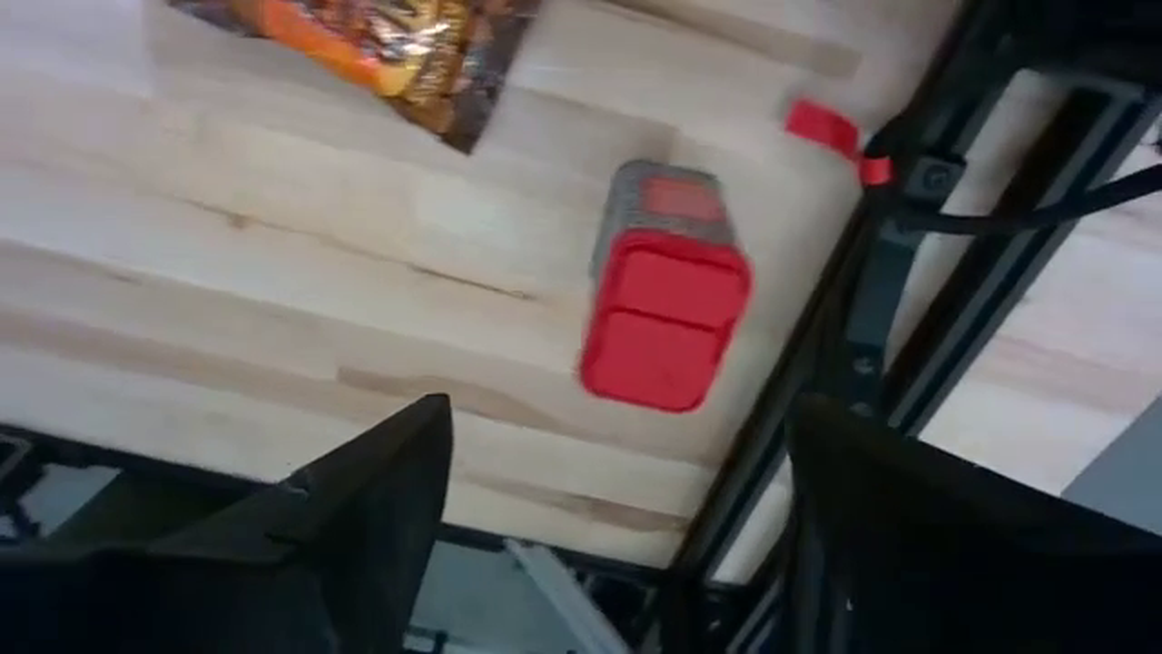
Looking at this photo, what's the depth of the red lid at (x=676, y=282)? A rough figure will do.
=> Looks like 185 millimeters.
Not the length, the width: how wide is the red lid at (x=676, y=282)? A rough figure will do.
=> Around 45 millimeters across.
